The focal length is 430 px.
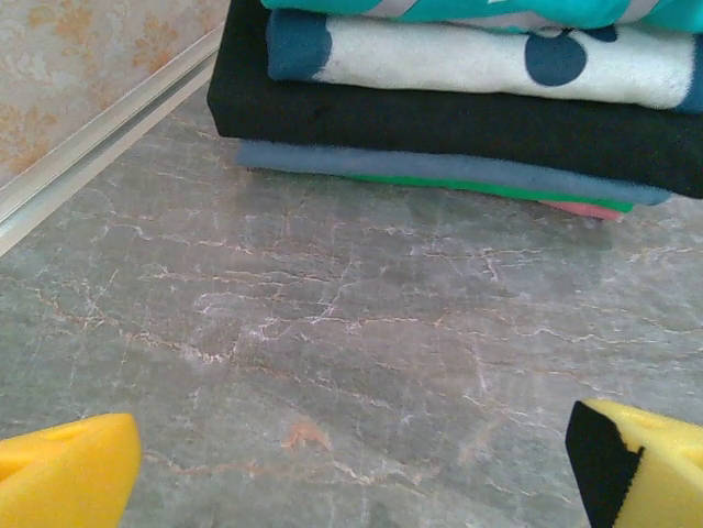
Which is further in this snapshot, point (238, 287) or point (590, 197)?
point (590, 197)

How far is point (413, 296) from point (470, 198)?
87 mm

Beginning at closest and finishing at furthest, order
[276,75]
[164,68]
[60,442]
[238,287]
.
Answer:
1. [60,442]
2. [276,75]
3. [238,287]
4. [164,68]

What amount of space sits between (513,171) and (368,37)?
0.099 metres

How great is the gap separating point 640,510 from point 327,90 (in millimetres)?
185

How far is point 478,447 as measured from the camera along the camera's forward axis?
0.621ft

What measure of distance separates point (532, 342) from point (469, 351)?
0.036 meters

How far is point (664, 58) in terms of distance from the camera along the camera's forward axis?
0.659 feet

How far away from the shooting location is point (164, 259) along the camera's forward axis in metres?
0.221

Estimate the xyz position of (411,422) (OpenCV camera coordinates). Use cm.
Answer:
(2.9, 7.0, 19.2)

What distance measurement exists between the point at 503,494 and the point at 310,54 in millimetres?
202

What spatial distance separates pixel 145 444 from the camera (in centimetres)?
17.2

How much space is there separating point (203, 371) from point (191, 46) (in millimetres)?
328

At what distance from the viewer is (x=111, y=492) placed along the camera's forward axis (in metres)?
0.082

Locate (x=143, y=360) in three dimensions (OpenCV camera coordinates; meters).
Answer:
(-0.090, 0.042, 0.191)

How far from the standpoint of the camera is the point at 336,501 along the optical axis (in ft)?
0.559

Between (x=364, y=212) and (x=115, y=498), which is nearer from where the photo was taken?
(x=115, y=498)

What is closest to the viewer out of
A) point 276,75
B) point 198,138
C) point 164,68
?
point 276,75

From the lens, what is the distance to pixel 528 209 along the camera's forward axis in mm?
277

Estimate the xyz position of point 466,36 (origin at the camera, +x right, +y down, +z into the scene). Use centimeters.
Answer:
(5.1, -9.8, 18.4)

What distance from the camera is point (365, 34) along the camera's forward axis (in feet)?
0.586

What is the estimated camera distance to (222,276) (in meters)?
0.220

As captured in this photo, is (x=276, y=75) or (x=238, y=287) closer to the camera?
(x=276, y=75)
